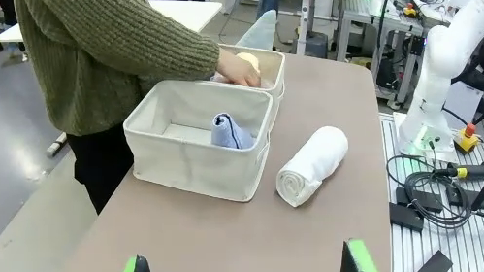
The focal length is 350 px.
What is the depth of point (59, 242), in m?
1.685
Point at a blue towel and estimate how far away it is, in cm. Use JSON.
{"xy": [228, 135], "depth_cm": 64.3}
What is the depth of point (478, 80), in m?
1.934
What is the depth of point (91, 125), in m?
0.860
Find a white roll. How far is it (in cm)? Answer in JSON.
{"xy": [321, 154], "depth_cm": 71.8}
